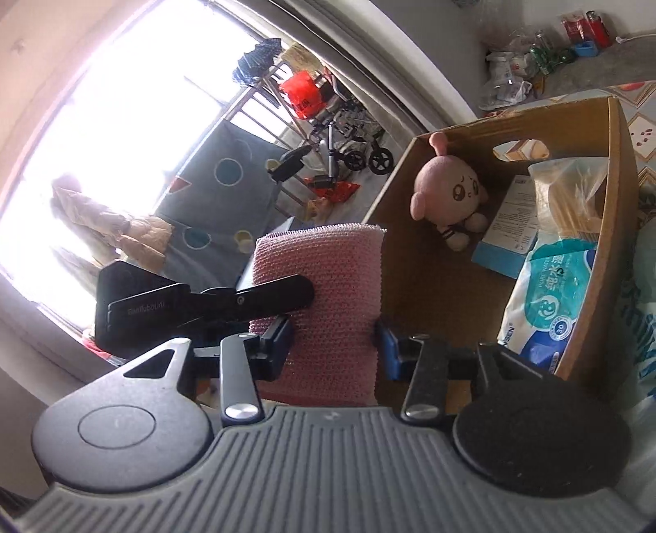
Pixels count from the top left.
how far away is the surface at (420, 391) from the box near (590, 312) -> about 14.7 cm
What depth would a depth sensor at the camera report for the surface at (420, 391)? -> about 6.4 cm
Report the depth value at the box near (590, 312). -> about 12.9 cm
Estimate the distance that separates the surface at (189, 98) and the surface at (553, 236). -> about 295.1 cm
